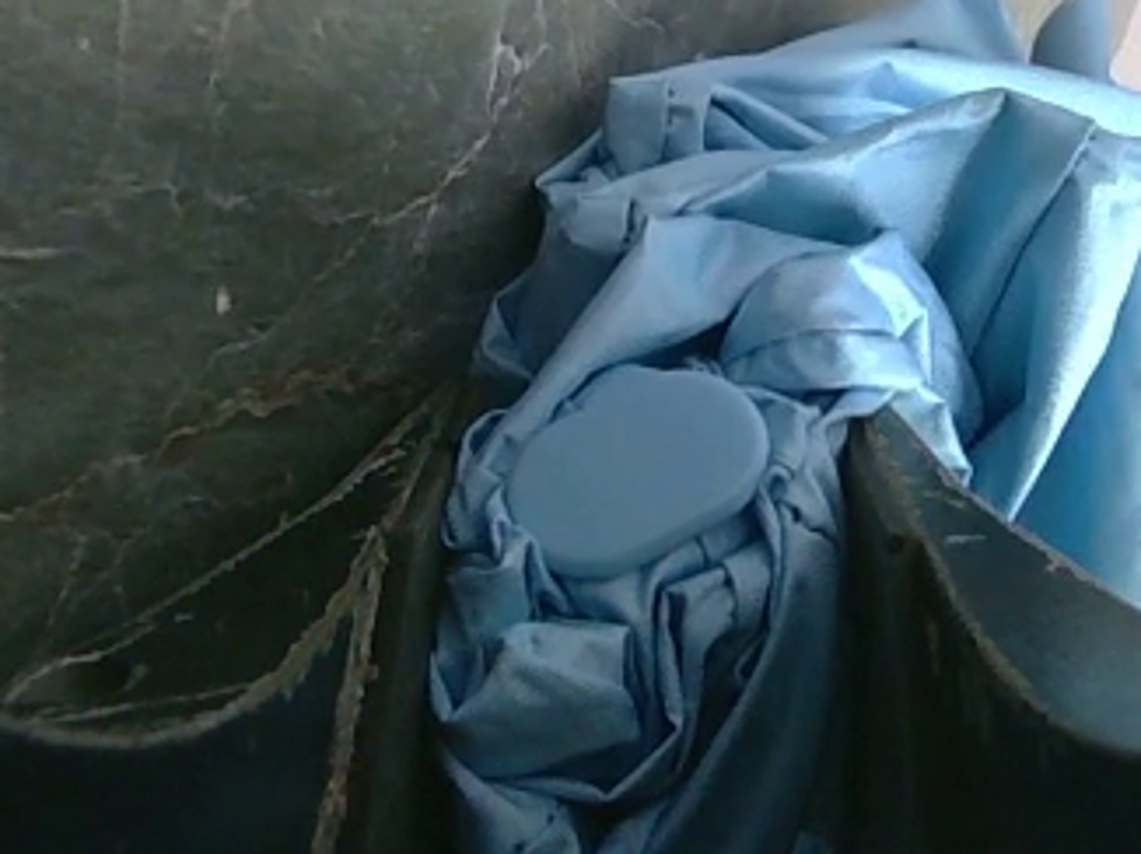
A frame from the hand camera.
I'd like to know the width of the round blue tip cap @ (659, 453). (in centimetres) 2.2 cm.
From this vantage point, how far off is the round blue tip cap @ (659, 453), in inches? 4.5 in.
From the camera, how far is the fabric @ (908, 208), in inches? 5.7 in.
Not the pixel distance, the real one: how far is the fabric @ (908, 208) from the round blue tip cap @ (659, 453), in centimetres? 4.5 cm.
